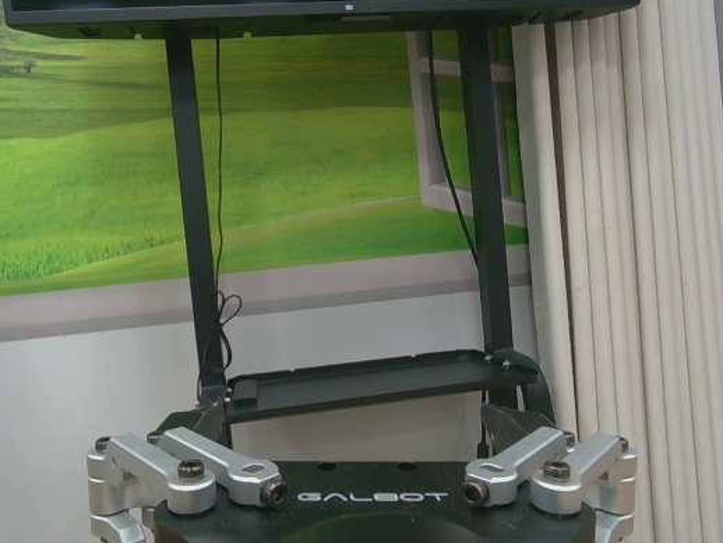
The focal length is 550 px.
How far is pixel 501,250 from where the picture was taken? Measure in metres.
around 1.011 metres
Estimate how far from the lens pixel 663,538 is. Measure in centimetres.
around 103.7 centimetres
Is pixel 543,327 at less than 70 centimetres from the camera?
no
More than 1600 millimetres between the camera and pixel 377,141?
no
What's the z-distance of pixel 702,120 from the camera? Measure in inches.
around 41.0 inches
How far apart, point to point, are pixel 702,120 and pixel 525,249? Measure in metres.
around 0.383 metres
